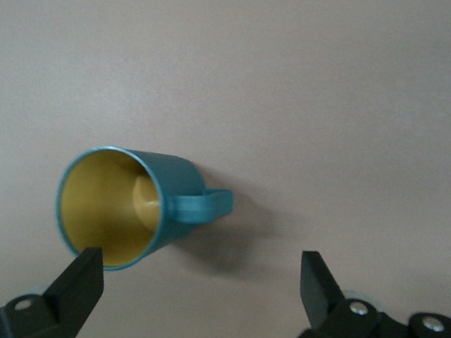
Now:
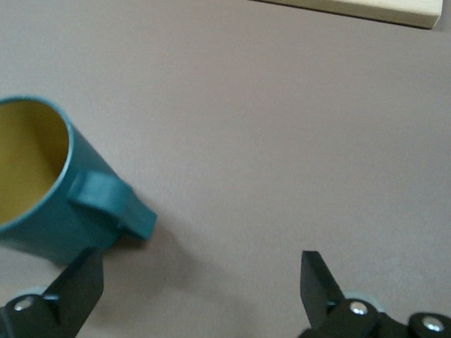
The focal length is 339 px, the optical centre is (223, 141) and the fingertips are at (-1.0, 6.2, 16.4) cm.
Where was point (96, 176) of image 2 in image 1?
[184, 199]
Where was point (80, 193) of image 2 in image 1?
[177, 216]
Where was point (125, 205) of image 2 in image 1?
[213, 211]
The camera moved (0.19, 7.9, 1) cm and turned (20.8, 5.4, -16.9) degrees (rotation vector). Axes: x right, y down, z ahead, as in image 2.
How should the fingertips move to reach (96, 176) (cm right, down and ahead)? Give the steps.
Match in image 1: (184, 199)
Lens distortion: small
Corrected for the turn = (184, 199) rotated by (-20.8, -5.4, 16.9) degrees = (106, 319)
Disparity in y = 319 − 176 = 143 px
Pixels from centre = 319 − 141 = 178 px
Depth = (focal length × move down − pixels from centre × move ahead) ÷ disparity = (339 × 7.9 − 178 × 1) ÷ 143 = (2678.1 − 178) ÷ 143 = 2500.1 ÷ 143 = 17.5 cm
Right of the camera = (x − centre x) × depth ÷ focal length = (96 − 223) × 17.5 ÷ 339 = -6.6 cm
Down from the camera = (y − centre y) × depth ÷ focal length = (176 − 141) × 17.5 ÷ 339 = 1.8 cm
From the fingertips = (right, down, depth) − fingertips = (-6.6, 1.8, 17.5) − (-1.0, 6.2, 16.4) = (-5.6, -4.4, 1.1) cm
Between the fingers? no
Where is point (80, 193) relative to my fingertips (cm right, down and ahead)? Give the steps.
Match in image 1: (177, 216)
Lens distortion: small
Corrected for the turn = (177, 216) rotated by (-20.8, -5.4, 16.9) degrees = (90, 338)
Disparity in y = 338 − 193 = 145 px
Pixels from centre = 338 − 141 = 197 px
Depth = (focal length × move down − pixels from centre × move ahead) ÷ disparity = (339 × 7.9 − 197 × 1) ÷ 145 = (2678.1 − 197) ÷ 145 = 2481.1 ÷ 145 = 17.1 cm
Right of the camera = (x − centre x) × depth ÷ focal length = (80 − 223) × 17.1 ÷ 339 = -7.2 cm
Down from the camera = (y − centre y) × depth ÷ focal length = (193 − 141) × 17.1 ÷ 339 = 2.6 cm
From the fingertips = (right, down, depth) − fingertips = (-7.2, 2.6, 17.1) − (-1.0, 6.2, 16.4) = (-6.2, -3.6, 0.7) cm
Between the fingers? no
